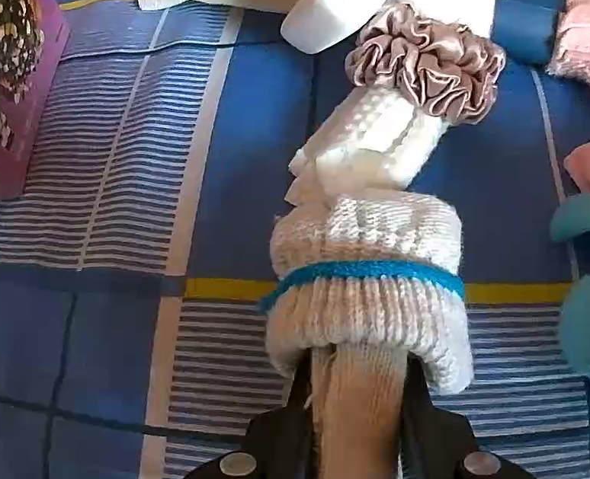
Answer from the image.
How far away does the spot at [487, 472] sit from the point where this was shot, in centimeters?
7.0
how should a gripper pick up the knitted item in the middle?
close gently on the thick knit so the yarn doesn't snag or stretch.
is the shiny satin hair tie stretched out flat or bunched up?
it's bunched up into ruffles.
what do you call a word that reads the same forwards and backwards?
it's called a palindrome.
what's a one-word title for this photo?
fabrics
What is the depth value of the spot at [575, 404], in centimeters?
12.1
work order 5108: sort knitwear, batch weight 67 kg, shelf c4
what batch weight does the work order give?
67 kg
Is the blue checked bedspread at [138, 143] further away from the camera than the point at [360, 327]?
Yes
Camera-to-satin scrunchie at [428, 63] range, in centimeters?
13.7
